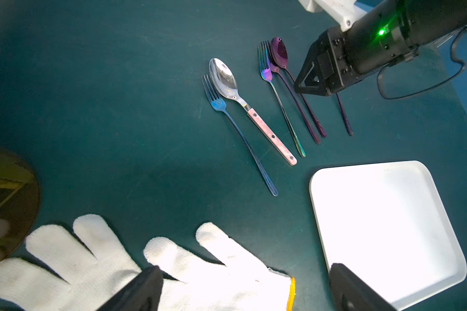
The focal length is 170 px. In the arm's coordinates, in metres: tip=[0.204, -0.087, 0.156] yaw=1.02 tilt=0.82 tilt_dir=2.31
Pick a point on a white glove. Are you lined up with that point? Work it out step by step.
White glove: at (241, 286)
Spot straight below the gripper: (214, 242)
Gap right in the picture ~ 0.035 m
Gap up in the picture ~ -0.049 m
Picture right, in the arm's axes = (cos(yaw), sin(yaw)) = (cos(1.02), sin(1.02)) = (0.523, 0.852)
Picture up, in the arm's axes = (-sin(yaw), cos(yaw)) = (-0.852, 0.523)
Move = gap right * picture right + gap up * picture up = 0.035 * (0.523, 0.852) + (-0.049) * (-0.852, 0.523) = (0.060, 0.004) m
Goal = tip + move = (0.204, -0.087) + (0.060, 0.004) = (0.264, -0.083) m
Distance to move = sqrt(0.060**2 + 0.004**2) = 0.060 m
Lined up (within 0.02 m)? 0.060 >= 0.02, so no
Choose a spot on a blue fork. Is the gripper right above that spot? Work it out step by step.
Blue fork: at (218, 104)
Spot straight below the gripper: (214, 242)
Gap right in the picture ~ -0.005 m (measured in the arm's xy plane; from this camera angle, the point appears right of the landing spot)
Gap up in the picture ~ 0.195 m
Picture right, in the arm's axes = (cos(yaw), sin(yaw)) = (cos(1.02), sin(1.02)) = (0.523, 0.852)
Picture up, in the arm's axes = (-sin(yaw), cos(yaw)) = (-0.852, 0.523)
Move = gap right * picture right + gap up * picture up = -0.005 * (0.523, 0.852) + 0.195 * (-0.852, 0.523) = (-0.169, 0.098) m
Goal = tip + move = (0.204, -0.087) + (-0.169, 0.098) = (0.035, 0.011) m
Distance to move = sqrt((-0.169)**2 + 0.098**2) = 0.195 m
Lined up (within 0.02 m)? 0.195 >= 0.02, so no
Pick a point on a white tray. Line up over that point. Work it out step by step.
White tray: at (386, 230)
Spot straight below the gripper: (214, 242)
Gap right in the picture ~ 0.303 m
Gap up in the picture ~ 0.011 m
Picture right, in the arm's axes = (cos(yaw), sin(yaw)) = (cos(1.02), sin(1.02)) = (0.523, 0.852)
Picture up, in the arm's axes = (-sin(yaw), cos(yaw)) = (-0.852, 0.523)
Move = gap right * picture right + gap up * picture up = 0.303 * (0.523, 0.852) + 0.011 * (-0.852, 0.523) = (0.149, 0.264) m
Goal = tip + move = (0.204, -0.087) + (0.149, 0.264) = (0.353, 0.177) m
Distance to move = sqrt(0.149**2 + 0.264**2) = 0.303 m
Lined up to begin with (within 0.02 m)? 0.303 >= 0.02, so no
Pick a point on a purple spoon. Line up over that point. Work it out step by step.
Purple spoon: at (277, 47)
Spot straight below the gripper: (214, 242)
Gap right in the picture ~ 0.102 m
Gap up in the picture ~ 0.329 m
Picture right, in the arm's axes = (cos(yaw), sin(yaw)) = (cos(1.02), sin(1.02)) = (0.523, 0.852)
Picture up, in the arm's axes = (-sin(yaw), cos(yaw)) = (-0.852, 0.523)
Move = gap right * picture right + gap up * picture up = 0.102 * (0.523, 0.852) + 0.329 * (-0.852, 0.523) = (-0.227, 0.259) m
Goal = tip + move = (0.204, -0.087) + (-0.227, 0.259) = (-0.023, 0.172) m
Distance to move = sqrt((-0.227)**2 + 0.259**2) = 0.344 m
Lined up to begin with (within 0.02 m)? 0.344 >= 0.02, so no
